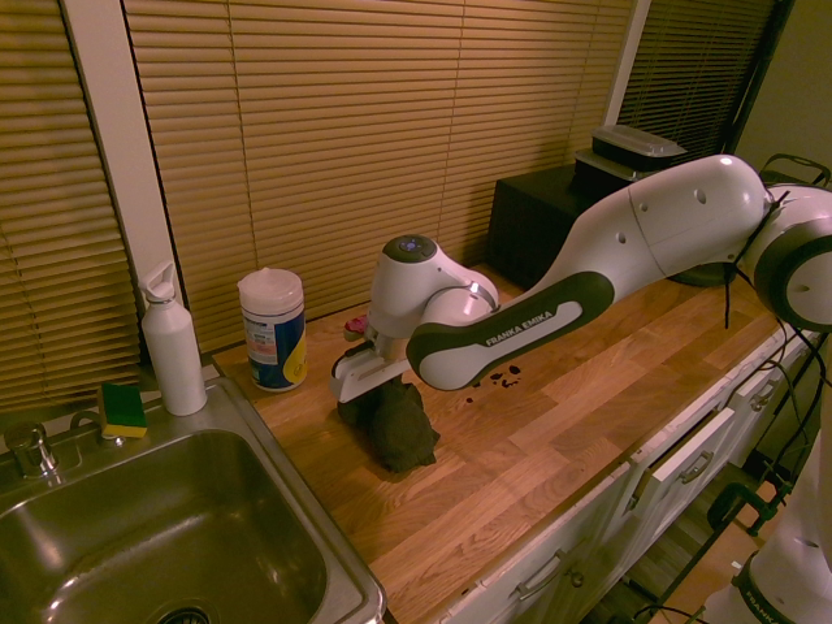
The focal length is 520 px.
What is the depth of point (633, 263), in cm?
54.7
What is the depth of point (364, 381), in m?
0.78
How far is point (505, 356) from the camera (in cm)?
60.6
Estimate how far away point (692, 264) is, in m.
0.55
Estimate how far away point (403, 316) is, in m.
0.70
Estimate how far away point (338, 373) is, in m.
0.75
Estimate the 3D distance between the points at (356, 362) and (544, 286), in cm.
30.6
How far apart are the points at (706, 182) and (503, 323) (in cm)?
24.3
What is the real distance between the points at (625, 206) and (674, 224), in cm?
5.2
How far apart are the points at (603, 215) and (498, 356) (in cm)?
19.6
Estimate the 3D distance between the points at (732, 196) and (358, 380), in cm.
52.0
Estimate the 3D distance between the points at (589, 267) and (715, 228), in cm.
12.2
